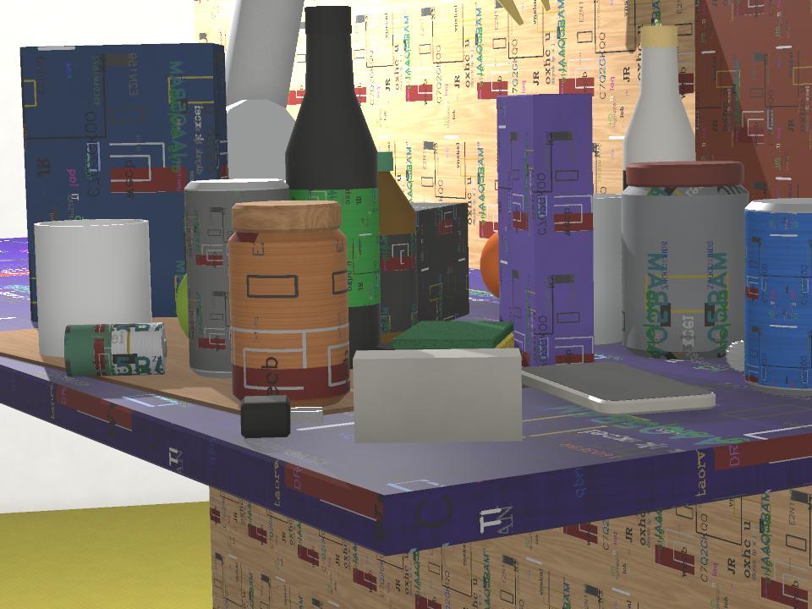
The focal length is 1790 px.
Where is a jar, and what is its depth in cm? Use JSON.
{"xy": [683, 259], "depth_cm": 116.8}
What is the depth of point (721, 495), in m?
0.880
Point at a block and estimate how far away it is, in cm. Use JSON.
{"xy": [437, 395], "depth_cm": 90.1}
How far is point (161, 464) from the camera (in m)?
0.987
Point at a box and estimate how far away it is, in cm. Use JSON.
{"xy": [123, 142], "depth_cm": 145.3}
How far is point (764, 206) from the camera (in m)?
1.027
